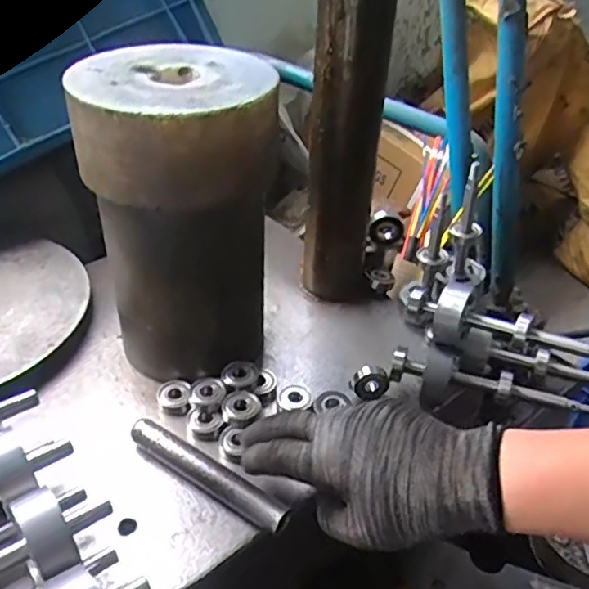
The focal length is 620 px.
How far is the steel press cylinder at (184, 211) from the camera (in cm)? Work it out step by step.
Edge pixels: (156, 43), (218, 373)
Actual span ≈ 27.0 cm
Apparent span = √((218 − 156)² + (373 − 43)²) = 336 px
Distance from the camera = focal length × actual span ÷ apparent span = 620 × 27.0 ÷ 336 = 49.8 cm
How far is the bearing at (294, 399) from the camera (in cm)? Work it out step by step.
Edge pixels: (276, 397), (311, 397)
Actual span ≈ 3.0 cm
Apparent span = 311 − 276 = 35 px
Distance from the camera = focal length × actual span ÷ apparent span = 620 × 3.0 ÷ 35 = 53.1 cm
